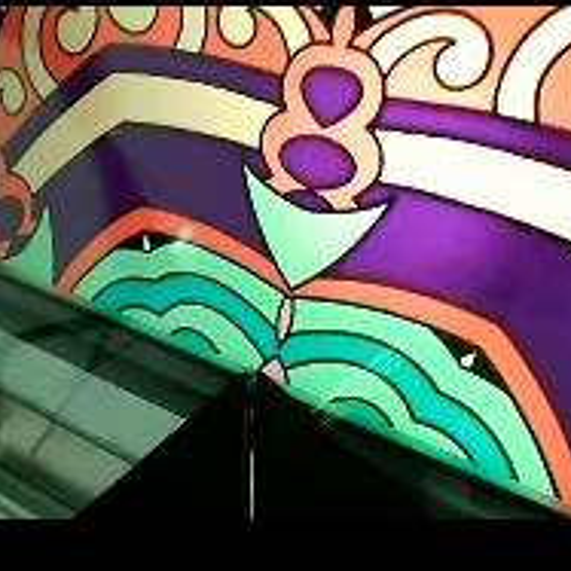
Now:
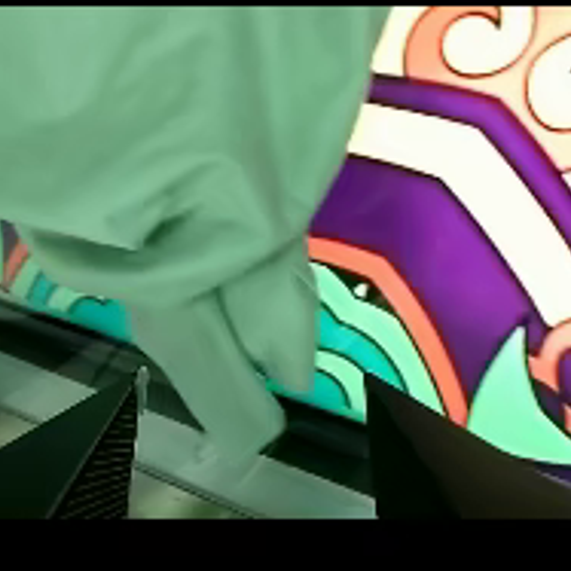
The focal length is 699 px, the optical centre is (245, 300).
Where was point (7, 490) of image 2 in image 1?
on the gripper
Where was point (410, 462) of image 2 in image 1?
on the gripper
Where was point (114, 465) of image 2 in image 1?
on the gripper
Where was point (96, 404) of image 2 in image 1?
on the gripper
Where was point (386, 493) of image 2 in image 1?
on the gripper
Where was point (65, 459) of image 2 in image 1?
on the gripper
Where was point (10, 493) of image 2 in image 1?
on the gripper
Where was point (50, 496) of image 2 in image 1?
on the gripper
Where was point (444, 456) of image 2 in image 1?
on the gripper
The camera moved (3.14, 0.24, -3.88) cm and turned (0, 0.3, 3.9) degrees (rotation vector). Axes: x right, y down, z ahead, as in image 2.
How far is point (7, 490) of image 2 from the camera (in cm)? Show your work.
In image 1: it moves with the camera, so can't triangulate
Depth by eye ≈ 10.6 cm
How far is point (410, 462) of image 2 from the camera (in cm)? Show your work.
In image 1: it moves with the camera, so can't triangulate
Depth by eye ≈ 13.4 cm
